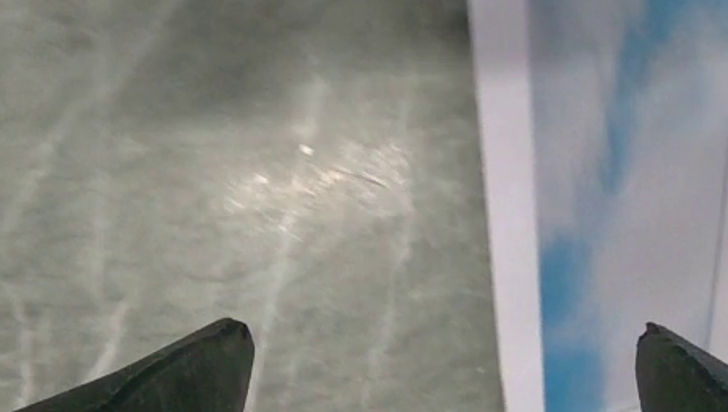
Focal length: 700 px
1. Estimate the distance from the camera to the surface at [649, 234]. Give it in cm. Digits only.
21.2
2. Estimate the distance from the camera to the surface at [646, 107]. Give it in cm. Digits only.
19.2
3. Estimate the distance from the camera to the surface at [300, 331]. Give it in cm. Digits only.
23.1
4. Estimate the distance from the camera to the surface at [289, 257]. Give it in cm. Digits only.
21.8
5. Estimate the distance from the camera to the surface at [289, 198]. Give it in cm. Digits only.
20.9
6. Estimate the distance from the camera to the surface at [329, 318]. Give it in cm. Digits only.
22.9
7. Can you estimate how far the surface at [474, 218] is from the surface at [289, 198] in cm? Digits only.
5.5
